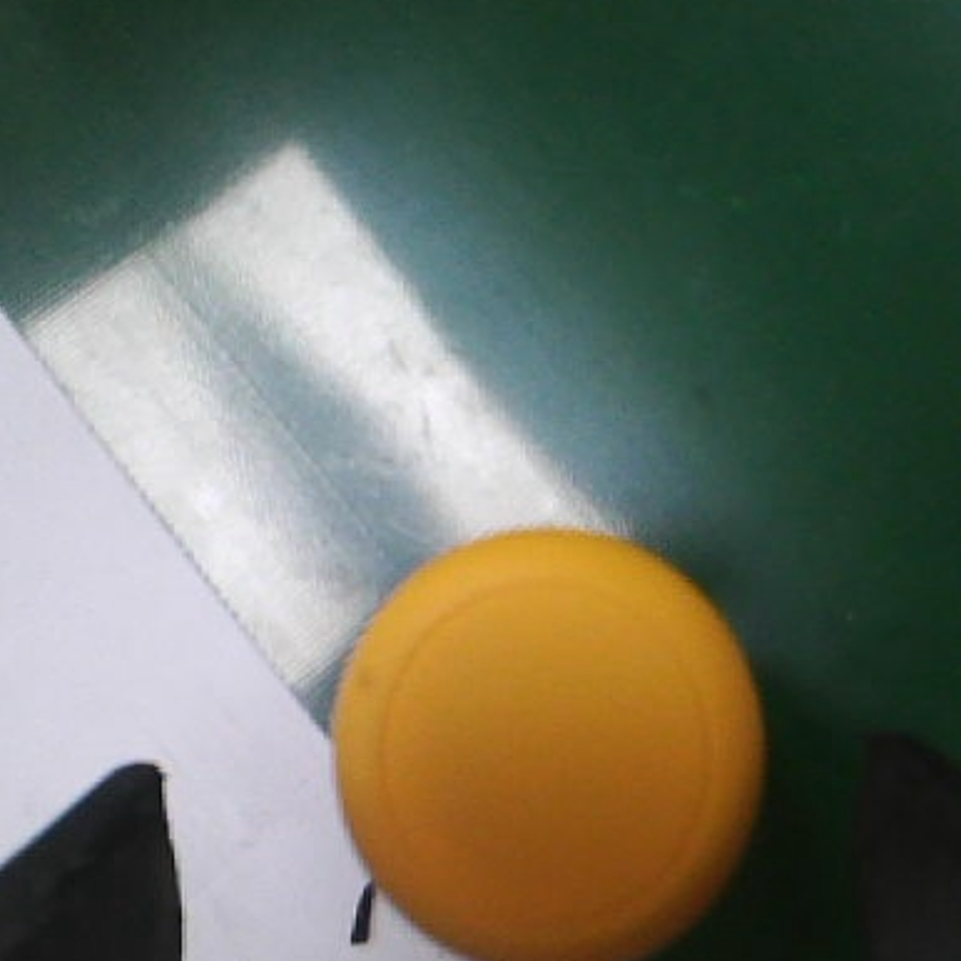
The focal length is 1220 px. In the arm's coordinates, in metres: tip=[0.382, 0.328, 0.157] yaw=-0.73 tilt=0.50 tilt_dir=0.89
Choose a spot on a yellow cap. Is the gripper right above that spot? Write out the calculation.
Yellow cap: pixel (551, 750)
Spot straight below the gripper: (536, 848)
Error right in the picture ≈ 0.001 m
Error up in the picture ≈ 0.009 m
Picture right, in the arm's axes = (cos(yaw), sin(yaw)) = (cos(-0.73), sin(-0.73)) = (0.745, -0.667)
Picture up, in the arm's axes = (-sin(yaw), cos(yaw)) = (0.667, 0.745)
Move = error right × picture right + error up × picture up = 0.001 × (0.745, -0.667) + 0.009 × (0.667, 0.745) = (0.007, 0.006) m
Target = tip + move = (0.382, 0.328) + (0.007, 0.006) = (0.389, 0.334) m
Length of the move = √(0.007² + 0.006²) = 0.009 m
Lined up (within 0.02 m)? 0.009 < 0.02, so yes
